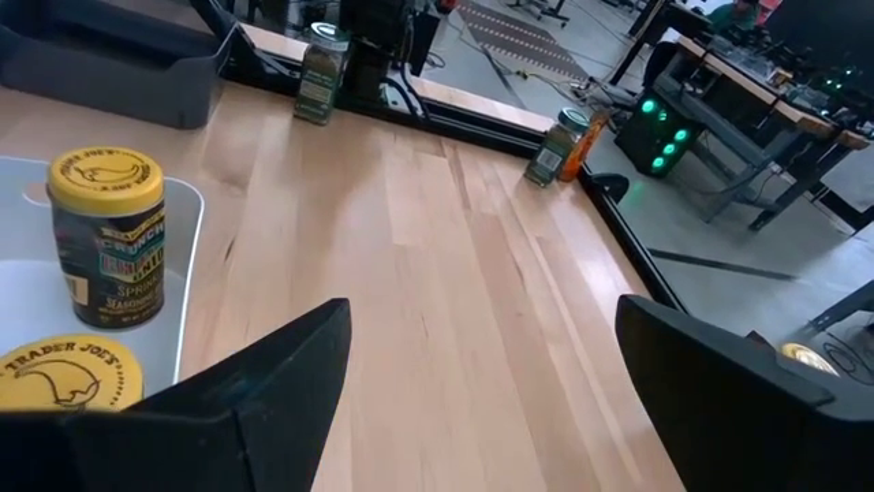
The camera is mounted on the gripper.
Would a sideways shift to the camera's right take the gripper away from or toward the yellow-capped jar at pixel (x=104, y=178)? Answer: Away from.
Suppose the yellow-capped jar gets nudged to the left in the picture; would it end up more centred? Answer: No.
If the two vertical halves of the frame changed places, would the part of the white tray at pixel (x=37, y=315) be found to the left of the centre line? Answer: No.
